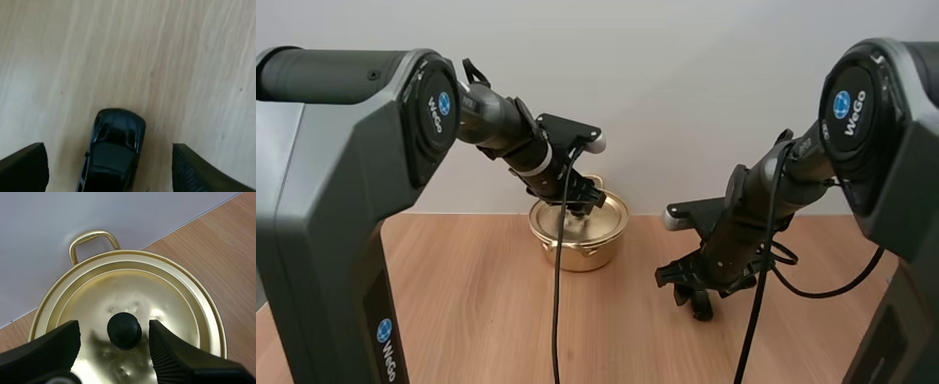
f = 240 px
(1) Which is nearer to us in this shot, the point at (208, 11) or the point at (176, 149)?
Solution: the point at (176, 149)
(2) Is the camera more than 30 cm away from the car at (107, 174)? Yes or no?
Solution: no
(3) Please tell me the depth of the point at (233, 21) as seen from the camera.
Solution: 13.6 cm
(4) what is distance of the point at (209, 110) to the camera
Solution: 13.3 cm
